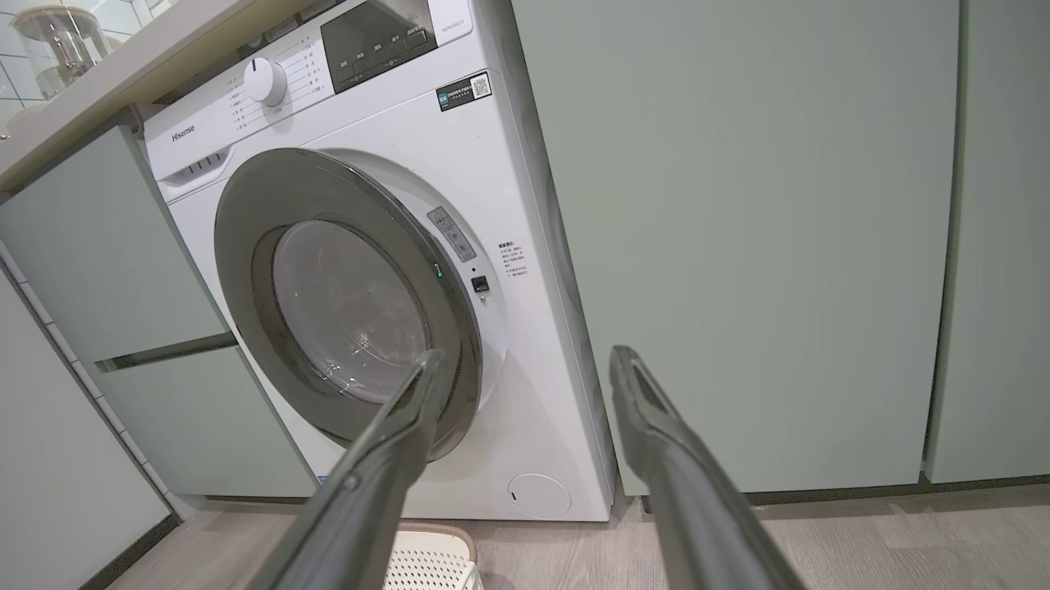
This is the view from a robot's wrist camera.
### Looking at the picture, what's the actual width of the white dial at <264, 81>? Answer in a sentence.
Edge to edge, the white dial at <264, 81> spans 57 millimeters.

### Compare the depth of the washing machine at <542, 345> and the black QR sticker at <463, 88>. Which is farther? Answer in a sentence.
Seen from the camera, of the washing machine at <542, 345> and the black QR sticker at <463, 88> the further one is the washing machine.

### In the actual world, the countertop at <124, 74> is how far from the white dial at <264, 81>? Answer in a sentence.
The direct distance between the countertop at <124, 74> and the white dial at <264, 81> works out to 258 millimeters.

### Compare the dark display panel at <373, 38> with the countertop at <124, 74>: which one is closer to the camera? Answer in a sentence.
In this photo, of the dark display panel at <373, 38> and the countertop at <124, 74>, the one closer to the camera is the dark display panel.

